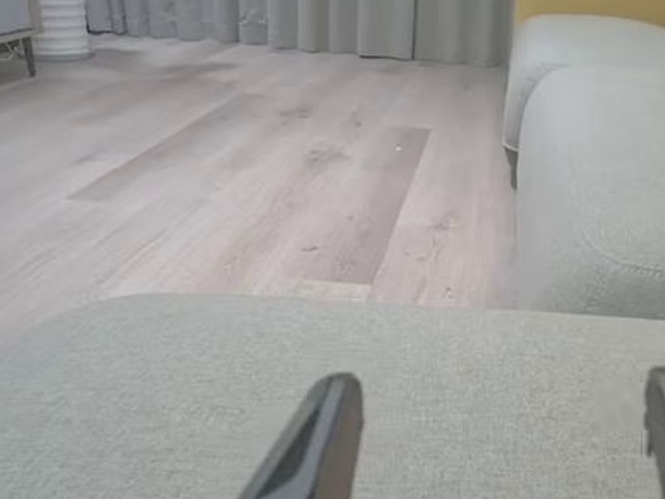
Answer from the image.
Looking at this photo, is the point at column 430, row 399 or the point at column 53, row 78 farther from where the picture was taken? point at column 53, row 78
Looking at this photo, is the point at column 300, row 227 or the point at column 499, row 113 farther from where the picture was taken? point at column 499, row 113
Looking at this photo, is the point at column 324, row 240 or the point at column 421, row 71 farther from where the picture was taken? point at column 421, row 71
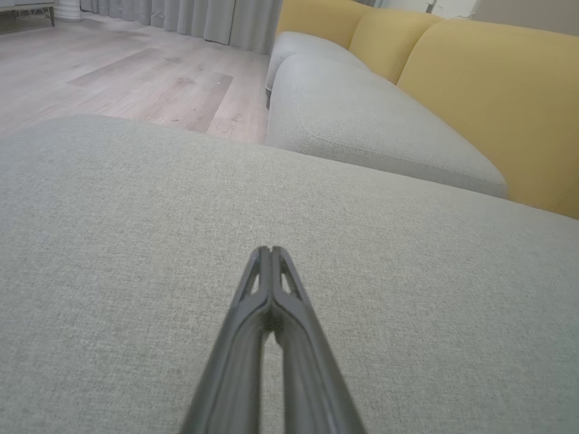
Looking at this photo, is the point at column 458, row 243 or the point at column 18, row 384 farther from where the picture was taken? point at column 458, row 243
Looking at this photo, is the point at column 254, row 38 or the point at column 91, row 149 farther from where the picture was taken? point at column 254, row 38
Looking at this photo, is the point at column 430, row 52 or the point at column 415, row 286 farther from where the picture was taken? point at column 430, row 52
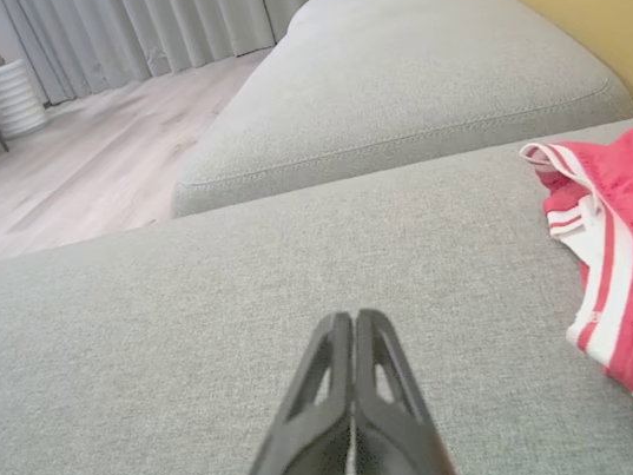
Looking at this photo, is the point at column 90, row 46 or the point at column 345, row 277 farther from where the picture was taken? point at column 90, row 46
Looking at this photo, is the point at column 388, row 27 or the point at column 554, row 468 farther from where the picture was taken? point at column 388, row 27
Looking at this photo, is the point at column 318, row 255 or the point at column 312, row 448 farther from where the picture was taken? point at column 318, row 255
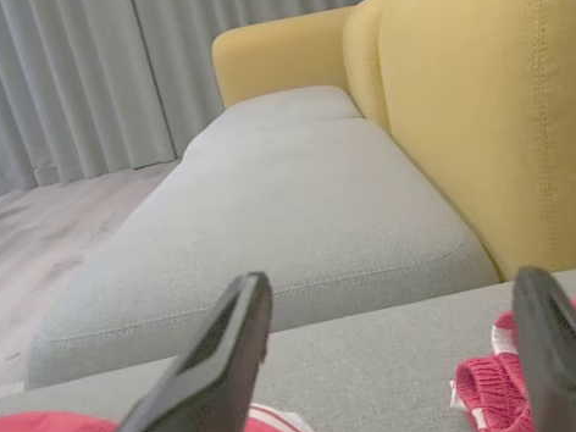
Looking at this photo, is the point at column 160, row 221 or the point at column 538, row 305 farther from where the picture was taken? point at column 160, row 221
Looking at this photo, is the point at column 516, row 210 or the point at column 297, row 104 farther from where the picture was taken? point at column 297, row 104
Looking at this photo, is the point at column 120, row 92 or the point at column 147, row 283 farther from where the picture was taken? point at column 120, row 92
